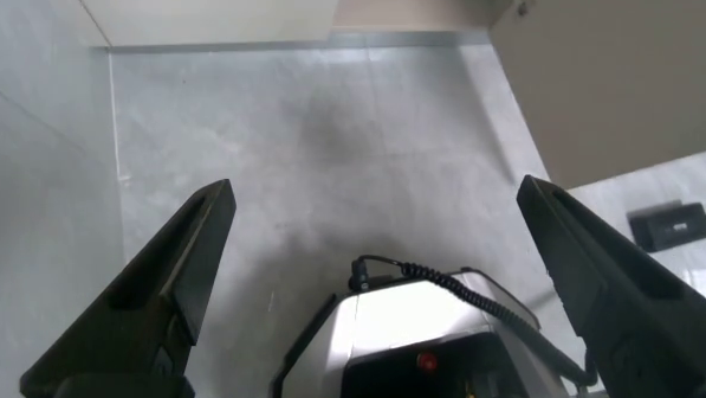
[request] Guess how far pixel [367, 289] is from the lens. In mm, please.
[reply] 570 millimetres
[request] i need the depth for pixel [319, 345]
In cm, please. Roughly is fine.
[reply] 54 centimetres
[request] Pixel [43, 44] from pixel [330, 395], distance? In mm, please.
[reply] 592 millimetres
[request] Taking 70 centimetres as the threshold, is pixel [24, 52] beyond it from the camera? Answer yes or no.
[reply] No
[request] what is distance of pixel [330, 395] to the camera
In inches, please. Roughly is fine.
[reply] 21 inches
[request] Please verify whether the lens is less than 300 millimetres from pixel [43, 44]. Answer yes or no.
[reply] No
